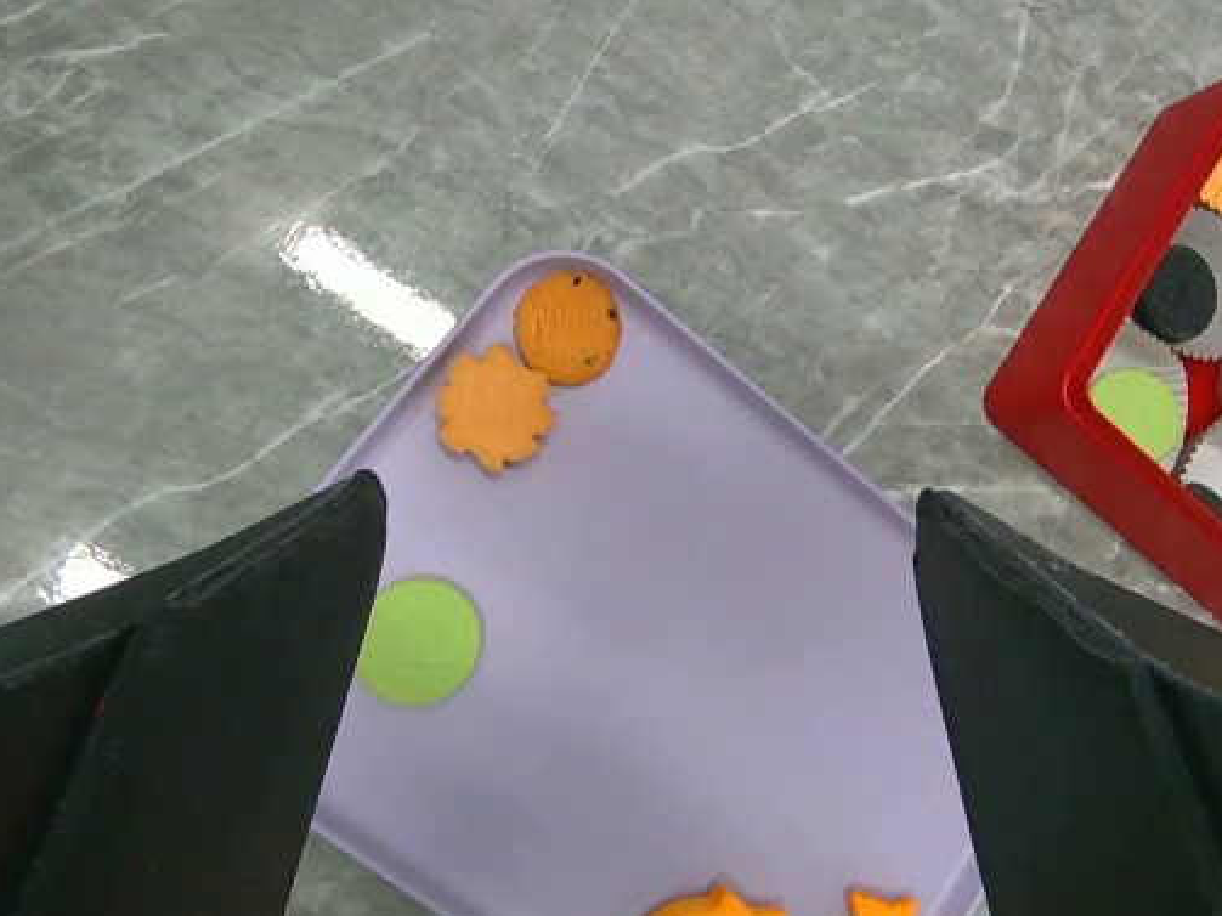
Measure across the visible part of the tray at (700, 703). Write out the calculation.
Physical span ≈ 23.3 cm
Edges: (647, 297), (647, 909)
Span in the image = 909 - 297 = 612 px
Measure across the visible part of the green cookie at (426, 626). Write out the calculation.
Physical span ≈ 4.5 cm
Edges: (409, 704), (437, 578)
Span in the image = √((437 - 409)² + (704 - 578)²) = 129 px
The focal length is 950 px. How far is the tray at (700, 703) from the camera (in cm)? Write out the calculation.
Depth = focal length × physical span / span in the image = 950 × 23.3 / 612 = 36.2 cm
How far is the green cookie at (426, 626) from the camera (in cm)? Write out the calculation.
Depth = focal length × physical span / span in the image = 950 × 4.5 / 129 = 33.1 cm
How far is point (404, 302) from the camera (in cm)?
35.5
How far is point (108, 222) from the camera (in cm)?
32.9
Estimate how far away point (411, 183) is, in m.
0.36
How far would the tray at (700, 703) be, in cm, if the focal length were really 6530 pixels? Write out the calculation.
Depth = focal length × physical span / span in the image = 6530 × 23.3 / 612 = 248.6 cm
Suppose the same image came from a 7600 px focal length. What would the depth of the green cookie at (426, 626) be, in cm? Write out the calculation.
Depth = focal length × physical span / span in the image = 7600 × 4.5 / 129 = 265.1 cm
